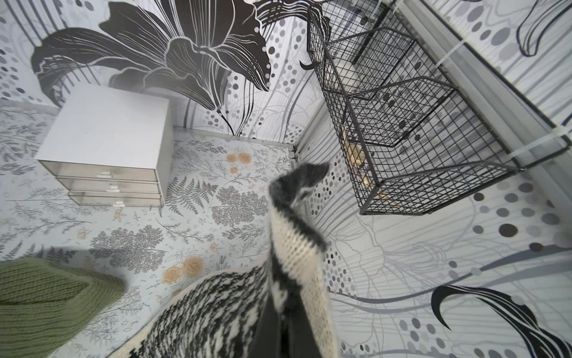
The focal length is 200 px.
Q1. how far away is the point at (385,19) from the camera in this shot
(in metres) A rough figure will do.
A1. I'd say 0.39 metres.

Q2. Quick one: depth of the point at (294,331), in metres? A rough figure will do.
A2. Around 0.06 metres.

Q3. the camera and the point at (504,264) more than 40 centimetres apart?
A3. no

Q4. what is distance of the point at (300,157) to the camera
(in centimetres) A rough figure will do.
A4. I'd say 72 centimetres.

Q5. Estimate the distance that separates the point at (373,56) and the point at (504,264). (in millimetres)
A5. ~385 millimetres

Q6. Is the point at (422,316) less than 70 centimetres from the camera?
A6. yes

